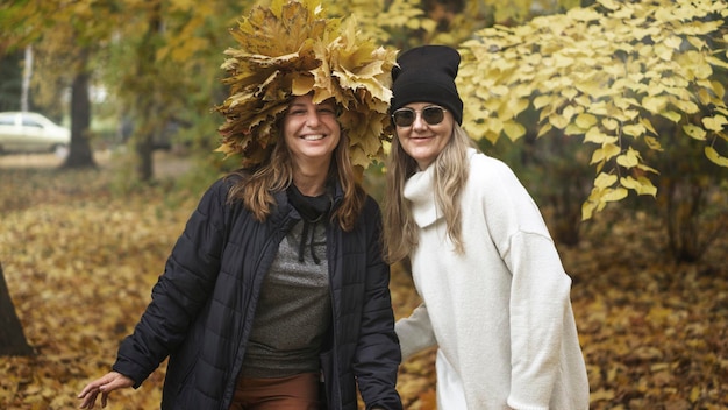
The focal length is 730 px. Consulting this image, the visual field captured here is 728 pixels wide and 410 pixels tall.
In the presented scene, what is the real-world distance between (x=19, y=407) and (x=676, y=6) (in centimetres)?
407

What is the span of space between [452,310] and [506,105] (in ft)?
5.18

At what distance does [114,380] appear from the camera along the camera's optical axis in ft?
8.58

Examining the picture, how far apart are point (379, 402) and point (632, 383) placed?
112 inches

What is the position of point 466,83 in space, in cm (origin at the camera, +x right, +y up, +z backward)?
(54, 64, -386)

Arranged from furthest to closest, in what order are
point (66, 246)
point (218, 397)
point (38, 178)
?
point (38, 178) → point (66, 246) → point (218, 397)

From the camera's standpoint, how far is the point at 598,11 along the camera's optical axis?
15.5 ft

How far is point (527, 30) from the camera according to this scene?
3.96 meters

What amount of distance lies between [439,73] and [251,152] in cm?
78

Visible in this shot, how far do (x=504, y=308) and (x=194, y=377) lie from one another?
114 centimetres

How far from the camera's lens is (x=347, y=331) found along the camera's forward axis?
8.75ft

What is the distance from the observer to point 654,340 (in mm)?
5598

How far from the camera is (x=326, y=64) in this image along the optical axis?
8.41ft

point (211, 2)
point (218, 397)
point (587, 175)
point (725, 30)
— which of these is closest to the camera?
point (218, 397)

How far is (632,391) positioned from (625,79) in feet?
7.23

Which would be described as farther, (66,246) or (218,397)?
(66,246)

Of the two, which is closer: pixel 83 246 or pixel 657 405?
pixel 657 405

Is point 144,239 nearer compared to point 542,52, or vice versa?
point 542,52

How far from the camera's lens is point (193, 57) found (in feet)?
24.4

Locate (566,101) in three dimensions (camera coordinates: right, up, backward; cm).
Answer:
(112, 57, -403)

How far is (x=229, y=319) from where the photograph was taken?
259cm

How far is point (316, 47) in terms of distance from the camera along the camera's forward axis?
8.46 feet

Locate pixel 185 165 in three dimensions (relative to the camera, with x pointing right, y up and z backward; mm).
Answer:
(-4827, 1053, -19750)
